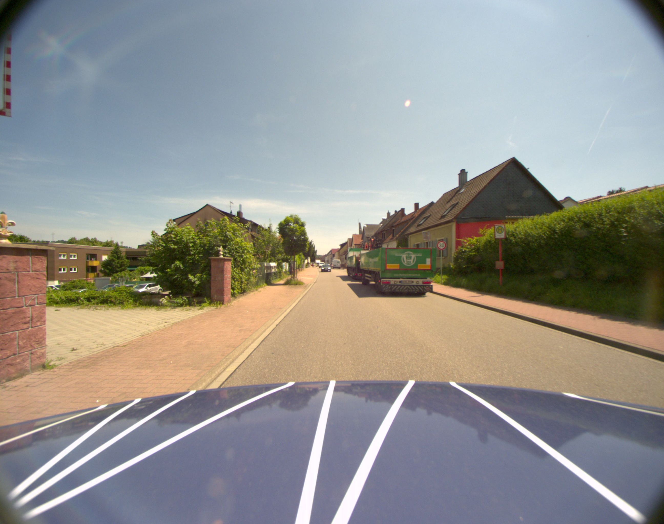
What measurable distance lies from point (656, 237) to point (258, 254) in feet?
64.4

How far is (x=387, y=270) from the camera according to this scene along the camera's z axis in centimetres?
968

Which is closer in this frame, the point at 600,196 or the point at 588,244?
the point at 588,244

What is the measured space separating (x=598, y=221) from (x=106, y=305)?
56.1 feet

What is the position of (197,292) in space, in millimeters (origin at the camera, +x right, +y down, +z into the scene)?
(-5096, 1043, 8740)

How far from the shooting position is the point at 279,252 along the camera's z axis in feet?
66.2

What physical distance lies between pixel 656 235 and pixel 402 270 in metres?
6.43

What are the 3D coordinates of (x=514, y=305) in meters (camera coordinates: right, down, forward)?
(6.41, 1.43, 8.25)

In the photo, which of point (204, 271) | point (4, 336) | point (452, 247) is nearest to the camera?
point (4, 336)

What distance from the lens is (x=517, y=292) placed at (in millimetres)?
9099

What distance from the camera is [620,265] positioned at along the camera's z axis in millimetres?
6403

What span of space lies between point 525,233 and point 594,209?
2.39 metres

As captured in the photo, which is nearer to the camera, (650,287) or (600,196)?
(650,287)

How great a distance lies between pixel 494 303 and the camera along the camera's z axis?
8677 millimetres

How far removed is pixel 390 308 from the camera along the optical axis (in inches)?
338

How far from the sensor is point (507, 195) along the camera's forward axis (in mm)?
18199

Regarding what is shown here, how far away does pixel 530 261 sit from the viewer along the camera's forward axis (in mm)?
9269

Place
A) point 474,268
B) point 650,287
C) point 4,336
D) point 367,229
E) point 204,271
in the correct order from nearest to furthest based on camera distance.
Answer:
point 4,336 → point 650,287 → point 204,271 → point 474,268 → point 367,229

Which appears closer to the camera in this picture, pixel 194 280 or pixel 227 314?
pixel 227 314

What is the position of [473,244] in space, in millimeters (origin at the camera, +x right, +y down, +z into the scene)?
(8120, -1139, 13533)

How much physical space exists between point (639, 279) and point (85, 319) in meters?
15.7

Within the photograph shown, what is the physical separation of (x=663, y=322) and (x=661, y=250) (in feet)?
5.87

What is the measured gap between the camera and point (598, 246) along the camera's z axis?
6.81 m
